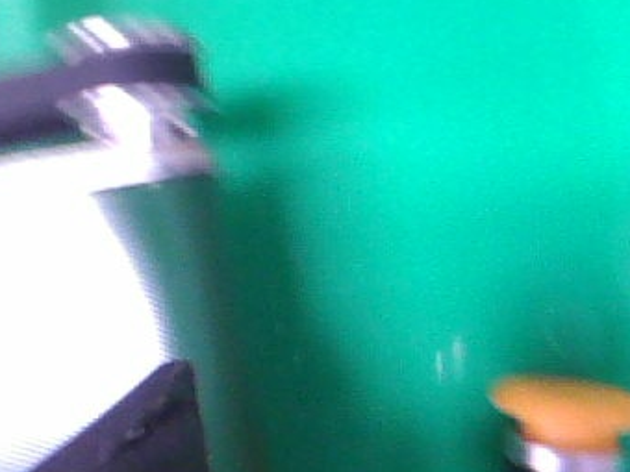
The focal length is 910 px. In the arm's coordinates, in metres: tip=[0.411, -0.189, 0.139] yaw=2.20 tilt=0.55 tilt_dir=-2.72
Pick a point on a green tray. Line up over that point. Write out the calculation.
Green tray: at (610, 80)
Where the gripper would land: (413, 382)
Error right in the image: about 0.057 m
Error up in the image: about 0.081 m
Image right, in the arm's axes = (cos(yaw), sin(yaw)) = (cos(2.20), sin(2.20)) = (-0.589, 0.808)
Image up, in the arm's axes = (-sin(yaw), cos(yaw)) = (-0.808, -0.589)
Move = error right * image right + error up * image up = 0.057 * (-0.589, 0.808) + 0.081 * (-0.808, -0.589) = (-0.099, -0.002) m
Target = tip + move = (0.411, -0.189) + (-0.099, -0.002) = (0.312, -0.191) m
Distance to move = sqrt((-0.099)^2 + (-0.002)^2) = 0.099 m
Lined up before moving (within 0.02 m)? 0.099 >= 0.02, so no
